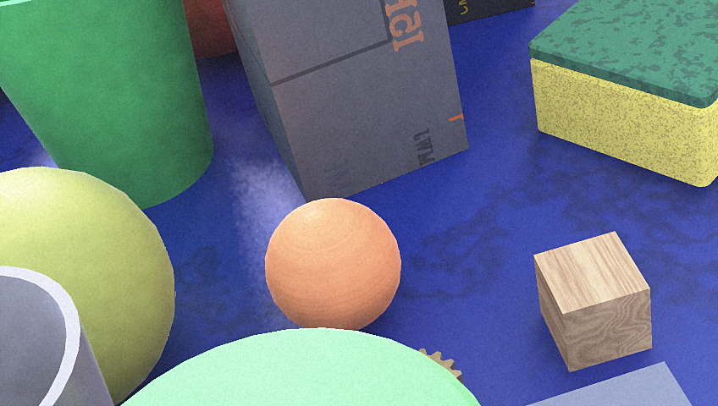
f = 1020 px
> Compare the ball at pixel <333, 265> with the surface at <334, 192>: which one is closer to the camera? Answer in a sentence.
The ball at pixel <333, 265> sits closer.
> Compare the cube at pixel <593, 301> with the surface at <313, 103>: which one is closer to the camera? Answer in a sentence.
The cube at pixel <593, 301> sits closer.
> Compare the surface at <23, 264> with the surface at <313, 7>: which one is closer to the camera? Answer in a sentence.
The surface at <23, 264> sits closer.
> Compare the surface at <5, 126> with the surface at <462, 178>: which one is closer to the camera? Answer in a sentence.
The surface at <462, 178> sits closer.
